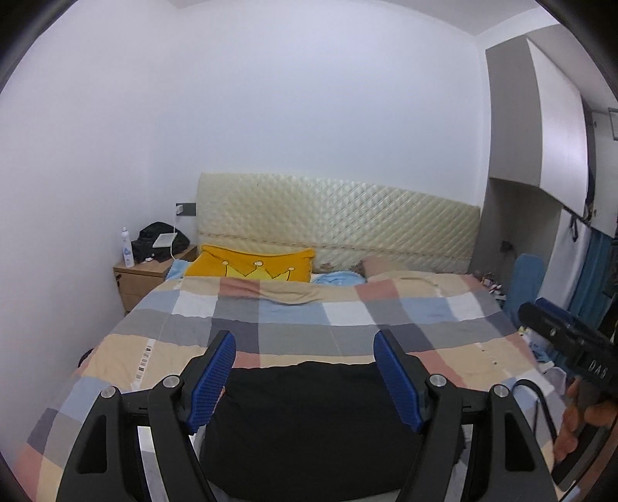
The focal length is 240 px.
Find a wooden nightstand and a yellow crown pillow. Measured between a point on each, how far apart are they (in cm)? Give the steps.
Wooden nightstand: pixel (143, 278), depth ≈ 107.0 cm
Yellow crown pillow: pixel (251, 263), depth ≈ 115.0 cm
Offset across the image ≈ 62.1 cm
Depth offset = 115.0 - 107.0 = 8.0 cm
Straight-line distance = sqrt(offset across the image^2 + depth offset^2) = sqrt(62.1^2 + 8.0^2) = 62.6 cm
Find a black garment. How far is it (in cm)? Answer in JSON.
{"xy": [309, 421], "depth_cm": 36.1}
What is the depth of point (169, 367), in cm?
57.0
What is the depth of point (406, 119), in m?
1.101
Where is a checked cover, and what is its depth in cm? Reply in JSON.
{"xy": [293, 324], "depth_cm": 85.1}
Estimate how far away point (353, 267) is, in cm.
133.8
